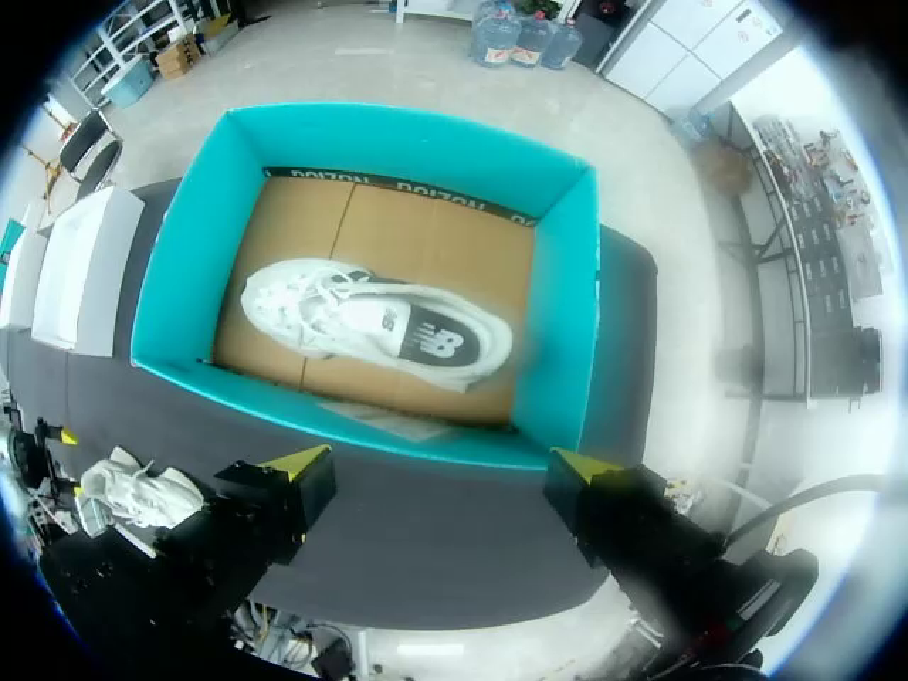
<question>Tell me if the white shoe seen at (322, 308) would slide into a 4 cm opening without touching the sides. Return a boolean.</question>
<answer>False</answer>
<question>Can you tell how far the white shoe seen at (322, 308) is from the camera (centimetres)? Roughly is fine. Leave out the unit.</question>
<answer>26</answer>
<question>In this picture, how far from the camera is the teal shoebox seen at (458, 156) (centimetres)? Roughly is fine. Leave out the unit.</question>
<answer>27</answer>
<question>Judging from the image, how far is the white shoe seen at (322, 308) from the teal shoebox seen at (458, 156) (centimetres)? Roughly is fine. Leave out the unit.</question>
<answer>21</answer>
